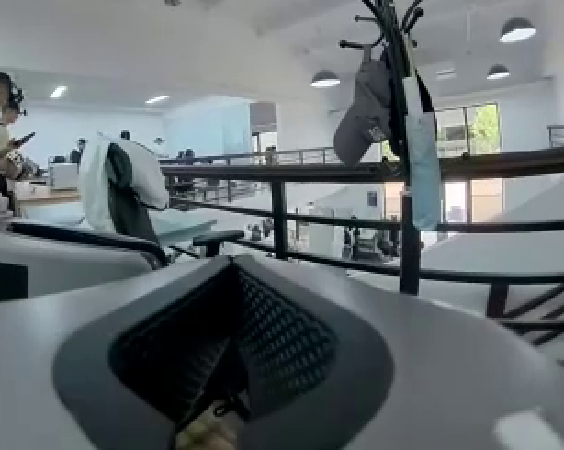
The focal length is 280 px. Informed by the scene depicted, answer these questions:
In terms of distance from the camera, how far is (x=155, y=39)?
3196 millimetres

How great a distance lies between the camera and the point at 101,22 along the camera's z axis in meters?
2.520

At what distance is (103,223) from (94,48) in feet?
11.560

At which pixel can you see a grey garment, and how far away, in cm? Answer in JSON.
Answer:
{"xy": [366, 111], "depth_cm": 59.5}

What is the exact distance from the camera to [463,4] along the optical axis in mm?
3348

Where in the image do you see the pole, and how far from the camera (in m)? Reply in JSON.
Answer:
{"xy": [410, 256], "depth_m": 0.711}

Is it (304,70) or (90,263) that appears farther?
(304,70)

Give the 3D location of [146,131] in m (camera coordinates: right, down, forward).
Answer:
(-2.982, -1.923, 5.406)

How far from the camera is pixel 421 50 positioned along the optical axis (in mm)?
5041

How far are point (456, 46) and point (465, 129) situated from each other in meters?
1.946

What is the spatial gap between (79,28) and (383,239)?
7157 mm

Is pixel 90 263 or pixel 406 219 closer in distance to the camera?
pixel 90 263

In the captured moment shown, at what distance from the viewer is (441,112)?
20.336 ft

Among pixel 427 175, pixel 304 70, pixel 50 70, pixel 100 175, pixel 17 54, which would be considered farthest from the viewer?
pixel 304 70

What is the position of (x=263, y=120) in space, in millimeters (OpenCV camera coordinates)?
(-374, -2285, 5879)

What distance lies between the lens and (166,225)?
1273 millimetres

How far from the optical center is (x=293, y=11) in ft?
12.680

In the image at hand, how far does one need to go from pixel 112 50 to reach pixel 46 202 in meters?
2.363

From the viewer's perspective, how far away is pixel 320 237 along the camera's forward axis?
580.9cm
